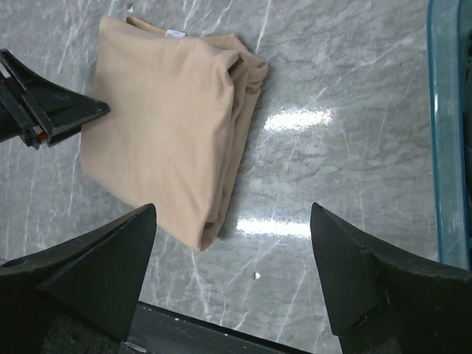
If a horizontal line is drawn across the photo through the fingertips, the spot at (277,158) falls above it.
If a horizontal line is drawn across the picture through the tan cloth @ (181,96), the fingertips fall below it.
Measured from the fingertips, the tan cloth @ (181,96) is 8.3 inches away.
